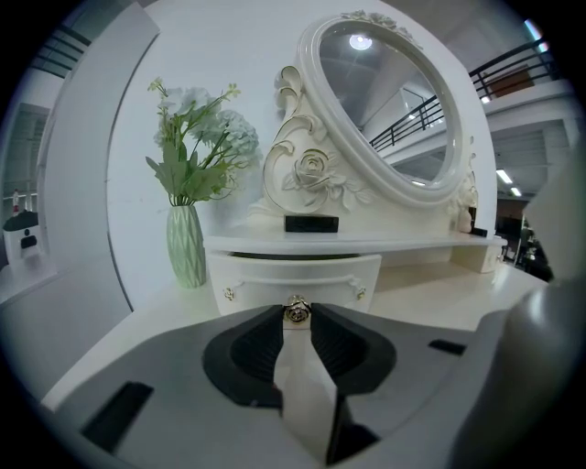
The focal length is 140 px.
white dressing table drawer pixel = (265, 275)
black box (x, y) = (312, 223)
